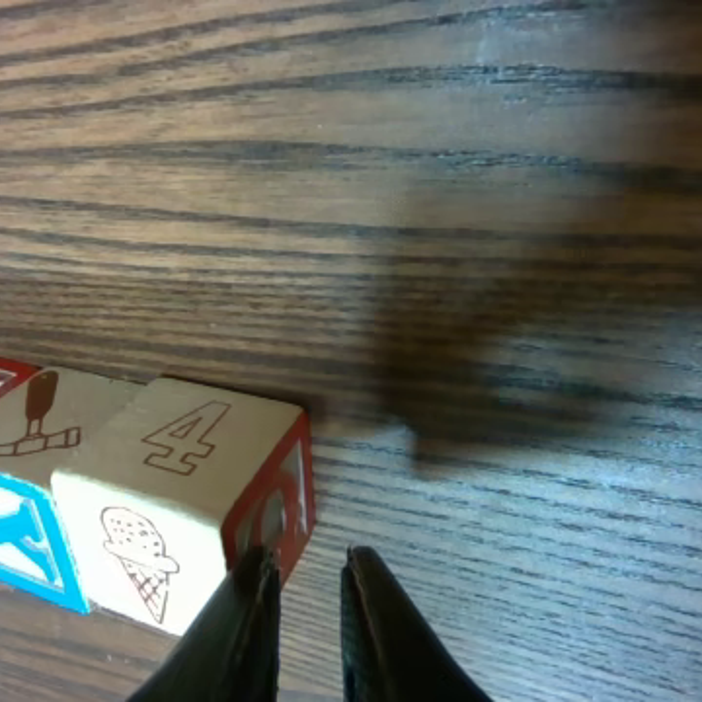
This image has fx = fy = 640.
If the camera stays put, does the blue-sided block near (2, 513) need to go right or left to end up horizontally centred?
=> Right
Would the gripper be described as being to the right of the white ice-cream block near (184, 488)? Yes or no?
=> Yes
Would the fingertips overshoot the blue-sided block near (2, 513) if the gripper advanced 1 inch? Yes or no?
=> Yes
